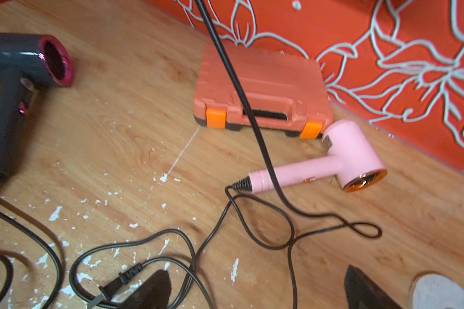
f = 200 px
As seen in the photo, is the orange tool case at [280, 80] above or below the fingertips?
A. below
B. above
B.
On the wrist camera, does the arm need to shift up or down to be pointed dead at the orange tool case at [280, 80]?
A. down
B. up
B.
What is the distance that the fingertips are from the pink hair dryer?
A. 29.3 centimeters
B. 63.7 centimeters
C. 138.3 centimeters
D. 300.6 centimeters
A.
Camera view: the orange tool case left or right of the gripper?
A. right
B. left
A.
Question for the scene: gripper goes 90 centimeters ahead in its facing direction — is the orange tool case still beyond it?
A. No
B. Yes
A.
